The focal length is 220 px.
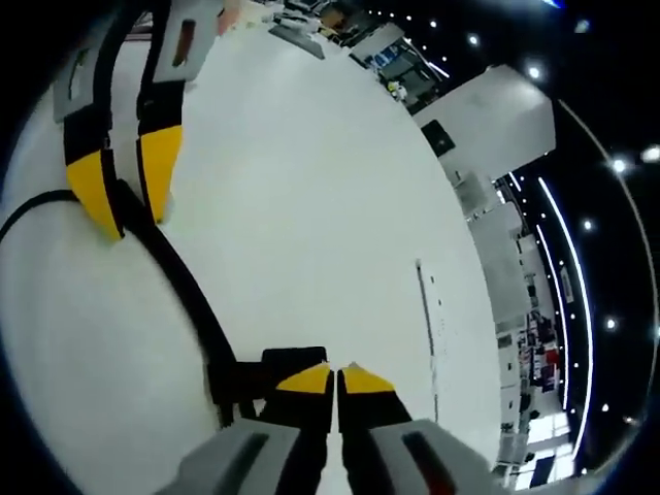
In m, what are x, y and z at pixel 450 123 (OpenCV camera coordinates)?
(1.501, -1.773, 2.039)

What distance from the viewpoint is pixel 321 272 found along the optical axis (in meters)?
0.16

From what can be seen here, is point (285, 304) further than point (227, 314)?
Yes

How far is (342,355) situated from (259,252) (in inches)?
3.64

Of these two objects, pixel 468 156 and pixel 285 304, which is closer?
pixel 285 304

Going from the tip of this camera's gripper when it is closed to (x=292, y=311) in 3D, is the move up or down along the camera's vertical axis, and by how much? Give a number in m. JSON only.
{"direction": "up", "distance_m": 0.024}

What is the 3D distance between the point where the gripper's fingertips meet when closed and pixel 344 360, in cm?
2.4

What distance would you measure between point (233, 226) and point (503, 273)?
95.7 centimetres

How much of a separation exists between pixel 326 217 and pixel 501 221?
0.97m

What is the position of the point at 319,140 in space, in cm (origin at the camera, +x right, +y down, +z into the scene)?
(-1.5, -14.3, 22.7)

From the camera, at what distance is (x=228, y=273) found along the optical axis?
114mm

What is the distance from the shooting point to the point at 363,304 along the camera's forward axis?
18.0cm

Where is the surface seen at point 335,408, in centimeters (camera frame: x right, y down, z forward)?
(0.2, 10.1, 12.5)

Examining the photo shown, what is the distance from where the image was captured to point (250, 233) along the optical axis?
0.13 metres

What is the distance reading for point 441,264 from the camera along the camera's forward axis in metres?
0.35

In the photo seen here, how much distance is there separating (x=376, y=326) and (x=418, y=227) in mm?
209

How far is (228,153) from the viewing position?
0.14 m

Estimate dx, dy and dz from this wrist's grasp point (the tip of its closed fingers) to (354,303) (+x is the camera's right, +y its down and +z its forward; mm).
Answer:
(7, -22, 45)

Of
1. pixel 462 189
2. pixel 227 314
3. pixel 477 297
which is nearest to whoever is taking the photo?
pixel 227 314

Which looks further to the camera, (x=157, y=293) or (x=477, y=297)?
(x=477, y=297)

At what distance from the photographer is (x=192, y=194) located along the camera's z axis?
11.1 cm

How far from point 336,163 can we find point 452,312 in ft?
0.94

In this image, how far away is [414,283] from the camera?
254mm

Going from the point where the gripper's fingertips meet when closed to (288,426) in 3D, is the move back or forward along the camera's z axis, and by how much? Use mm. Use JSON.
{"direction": "back", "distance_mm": 73}

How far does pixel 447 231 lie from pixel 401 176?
18.6 cm

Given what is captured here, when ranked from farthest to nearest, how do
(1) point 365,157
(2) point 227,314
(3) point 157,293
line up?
(1) point 365,157
(2) point 227,314
(3) point 157,293

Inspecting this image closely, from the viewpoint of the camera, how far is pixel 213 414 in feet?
0.26
